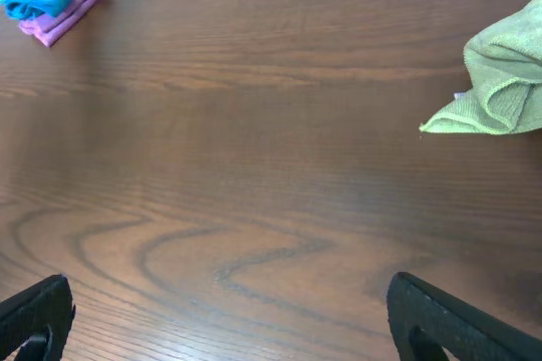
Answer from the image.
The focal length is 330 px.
Input: Shift needed to aim at the cloth at x=503, y=106, excluding any forward motion?
Output: Translate 23.3 cm to the right and 1.4 cm up.
Input: Give the along-axis distance from the fingertip plane to the cloth at x=503, y=106.
Output: Roughly 20.2 cm ahead of the tips.
